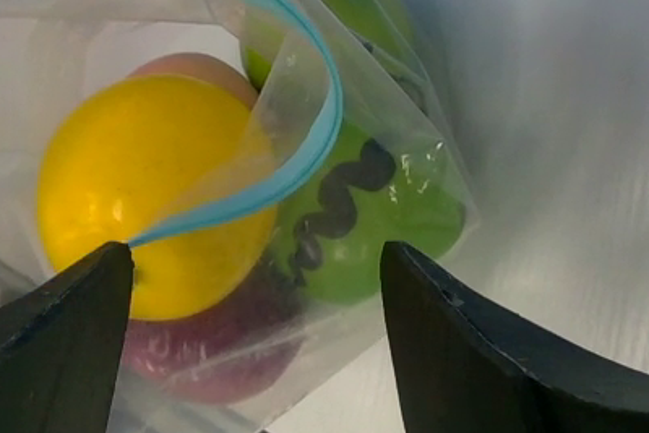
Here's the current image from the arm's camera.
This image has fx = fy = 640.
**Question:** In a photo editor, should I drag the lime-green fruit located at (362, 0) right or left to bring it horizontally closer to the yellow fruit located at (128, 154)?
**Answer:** Left

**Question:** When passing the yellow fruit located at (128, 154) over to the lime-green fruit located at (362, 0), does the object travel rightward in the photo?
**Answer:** Yes

